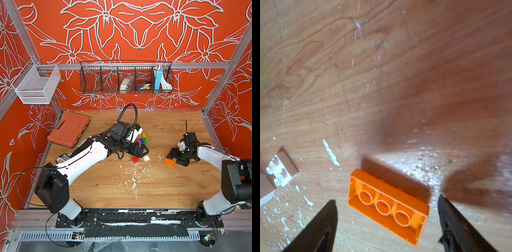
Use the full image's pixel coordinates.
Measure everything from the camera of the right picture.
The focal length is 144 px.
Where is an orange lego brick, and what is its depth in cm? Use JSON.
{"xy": [388, 206], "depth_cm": 11.0}
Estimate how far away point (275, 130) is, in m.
0.17
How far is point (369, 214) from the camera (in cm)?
11.8
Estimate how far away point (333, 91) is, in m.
0.12
